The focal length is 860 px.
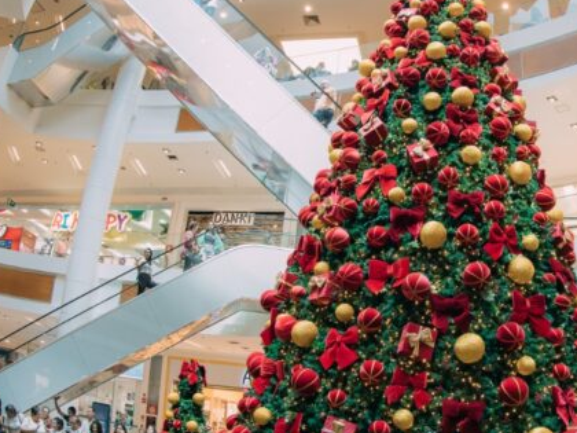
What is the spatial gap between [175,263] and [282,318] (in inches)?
387

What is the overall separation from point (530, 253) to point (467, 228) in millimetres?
380

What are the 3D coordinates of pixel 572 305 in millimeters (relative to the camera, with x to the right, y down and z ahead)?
(1320, 422, 3898)

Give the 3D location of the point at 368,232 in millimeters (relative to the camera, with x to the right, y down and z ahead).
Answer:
(361, 74, 3865)

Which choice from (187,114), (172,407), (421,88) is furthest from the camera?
(187,114)

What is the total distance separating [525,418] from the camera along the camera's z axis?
354 centimetres

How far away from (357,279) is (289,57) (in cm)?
822

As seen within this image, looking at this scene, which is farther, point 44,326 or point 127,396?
point 127,396

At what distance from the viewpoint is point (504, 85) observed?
14.5 feet

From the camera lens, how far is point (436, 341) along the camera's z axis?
361 centimetres

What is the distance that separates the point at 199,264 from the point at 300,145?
3490 mm

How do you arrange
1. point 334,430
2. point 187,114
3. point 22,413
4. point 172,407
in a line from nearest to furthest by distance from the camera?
1. point 334,430
2. point 172,407
3. point 22,413
4. point 187,114

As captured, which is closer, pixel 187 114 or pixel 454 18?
pixel 454 18

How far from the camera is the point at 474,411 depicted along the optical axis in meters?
3.47

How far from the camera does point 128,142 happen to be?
69.5 ft

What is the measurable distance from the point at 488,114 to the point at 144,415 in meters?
18.3

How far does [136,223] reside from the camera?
80.0 ft

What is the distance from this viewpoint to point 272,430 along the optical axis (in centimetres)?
391

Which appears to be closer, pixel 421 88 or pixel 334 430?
pixel 334 430

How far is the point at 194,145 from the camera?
68.0 ft

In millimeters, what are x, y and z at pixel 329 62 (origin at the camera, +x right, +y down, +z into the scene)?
(796, -2987, 16803)

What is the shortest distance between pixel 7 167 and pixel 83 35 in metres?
5.51

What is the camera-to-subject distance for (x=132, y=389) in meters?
21.7
